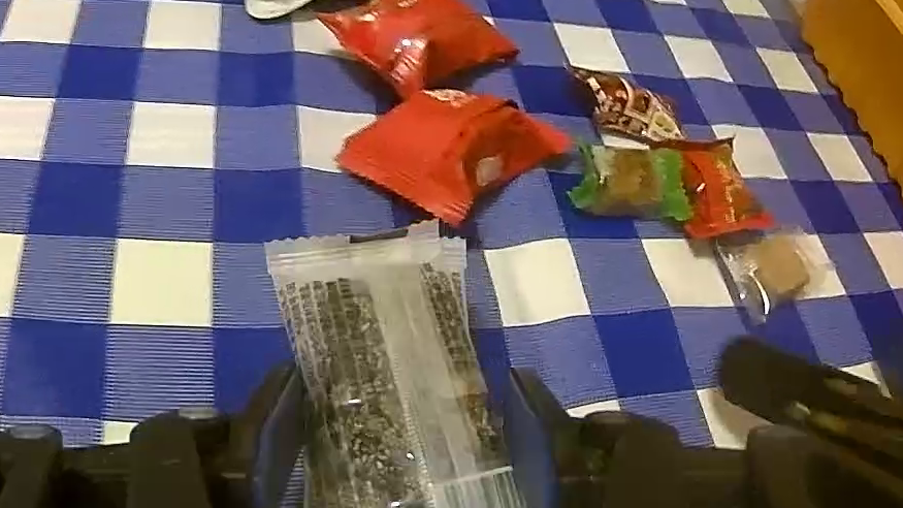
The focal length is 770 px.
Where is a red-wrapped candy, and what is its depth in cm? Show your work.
Location: (436, 150)
Endpoints: (414, 94), (481, 192)
Span in pixels = √((481 − 414)² + (192 − 94)²) = 119 px
Real span ≈ 3.7 cm
Distance from the camera = focal length × real span / span in pixels = 770 × 3.7 / 119 = 23.9 cm
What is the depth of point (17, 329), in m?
0.181
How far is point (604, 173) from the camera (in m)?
0.242
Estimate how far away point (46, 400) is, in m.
0.171
